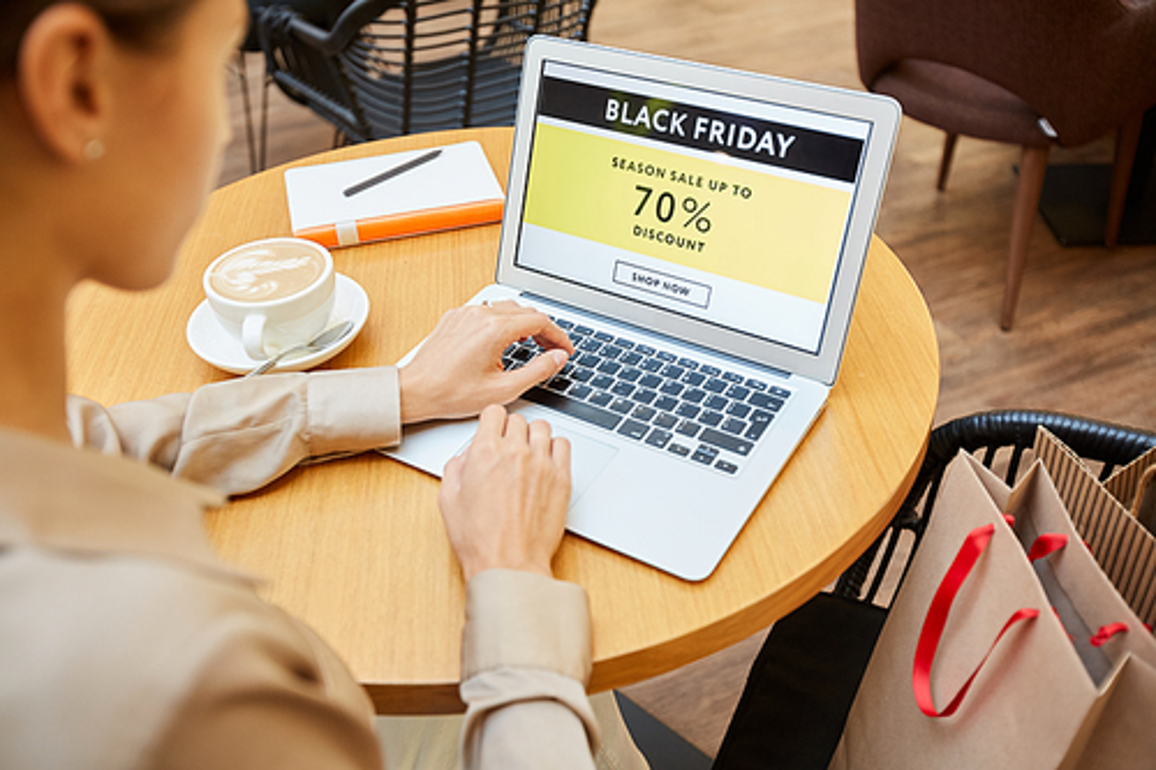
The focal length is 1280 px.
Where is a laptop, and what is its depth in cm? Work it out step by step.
Position in the image: (680, 283)
Edge pixels: (643, 560), (708, 70)
Apparent size = √((708 - 643)² + (560 - 70)²) = 494 px
True size ≈ 40.0 cm
Depth = focal length × true size / apparent size = 1280 × 40.0 / 494 = 103.6 cm
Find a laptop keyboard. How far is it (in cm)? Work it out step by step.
Position in the image: (655, 396)
Edge pixels: (502, 354), (766, 428)
Apparent size = √((766 - 502)² + (428 - 354)²) = 274 px
True size ≈ 21.9 cm
Depth = focal length × true size / apparent size = 1280 × 21.9 / 274 = 102.3 cm
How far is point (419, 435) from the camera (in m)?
1.00
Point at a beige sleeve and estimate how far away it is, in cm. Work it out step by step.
Position in the image: (248, 426)
Edge pixels: (75, 442), (398, 410)
Apparent size = √((398 - 75)² + (442 - 410)²) = 325 px
True size ≈ 24.6 cm
Depth = focal length × true size / apparent size = 1280 × 24.6 / 325 = 96.9 cm
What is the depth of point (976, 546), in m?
0.89
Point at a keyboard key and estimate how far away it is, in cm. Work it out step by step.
Position in the image: (574, 408)
Edge pixels: (525, 391), (620, 421)
Apparent size = √((620 - 525)² + (421 - 391)²) = 100 px
True size ≈ 7.9 cm
Depth = focal length × true size / apparent size = 1280 × 7.9 / 100 = 101.1 cm
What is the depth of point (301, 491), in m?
0.96
